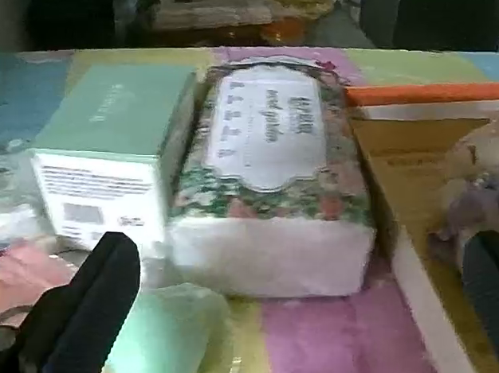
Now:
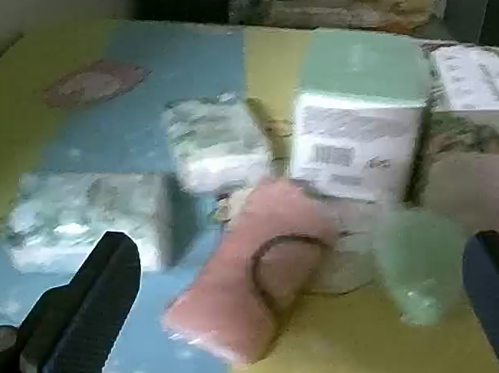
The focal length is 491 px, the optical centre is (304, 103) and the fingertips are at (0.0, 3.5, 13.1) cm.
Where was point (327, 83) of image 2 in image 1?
[64, 139]
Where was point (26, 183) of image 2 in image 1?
out of view
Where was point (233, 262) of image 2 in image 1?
out of view
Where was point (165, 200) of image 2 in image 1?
out of view
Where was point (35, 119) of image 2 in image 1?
out of view
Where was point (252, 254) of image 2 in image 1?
out of view
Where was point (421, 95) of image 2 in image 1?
[157, 147]
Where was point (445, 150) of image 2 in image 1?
[181, 213]
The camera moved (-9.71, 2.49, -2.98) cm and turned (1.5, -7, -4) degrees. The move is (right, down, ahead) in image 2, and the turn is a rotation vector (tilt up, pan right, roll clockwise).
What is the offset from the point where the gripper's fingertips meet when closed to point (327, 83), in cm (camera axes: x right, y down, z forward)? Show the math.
Same point in image 1: (64, 139)
Lens distortion: too large to triangulate
Depth by eye ≈ 24.7 cm
Right of the camera = (x − centre x) × depth / focal length = (327 − 304) × 24.7 / 491 = 1.2 cm
Down from the camera = (y − centre y) × depth / focal length = (83 − 103) × 24.7 / 491 = -1.0 cm
Offset = (right, down, depth) − fingertips = (1.2, -1.0, 24.7) − (0.0, 3.5, 13.1) = (1.2, -4.5, 11.6) cm
Between the fingers? no
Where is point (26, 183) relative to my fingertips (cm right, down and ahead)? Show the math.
Same point in image 1: out of view, so can't triangulate
Depth by eye ≈ 21.4 cm
Right of the camera ≈ -13.8 cm
Down from the camera ≈ 4.0 cm
Offset = (right, down, depth) − fingertips = (-13.8, 4.0, 21.4) − (0.0, 3.5, 13.1) = (-13.8, 0.5, 8.3) cm
Between the fingers? no
